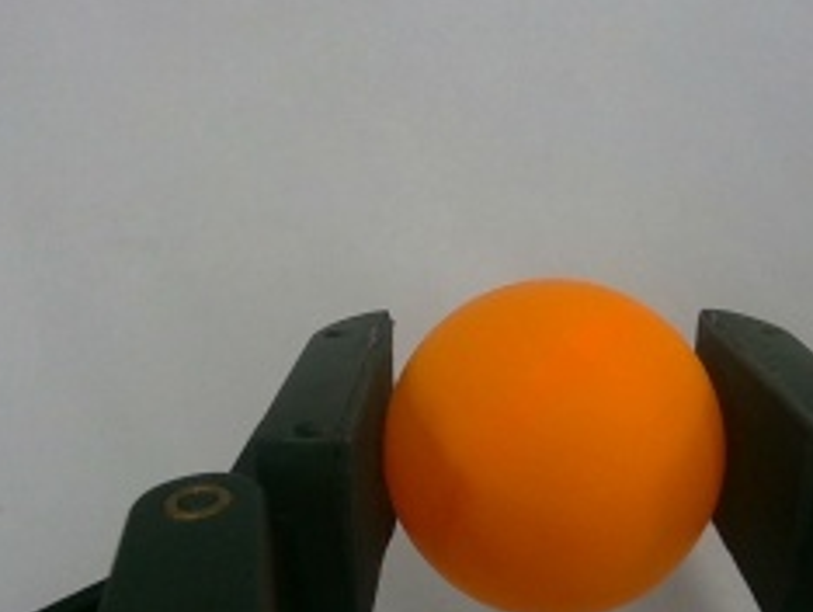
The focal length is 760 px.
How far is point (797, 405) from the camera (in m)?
0.080
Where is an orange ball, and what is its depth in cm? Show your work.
Pixel: (550, 415)
Edges: (387, 450), (724, 450)
Size in the image = 724 - 387 = 337 px
Physical size ~ 4.1 cm
Distance from the camera = focal length * physical size / size in the image = 760 * 4.1 / 337 = 9.2 cm
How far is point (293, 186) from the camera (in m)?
0.166
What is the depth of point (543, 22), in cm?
16.8
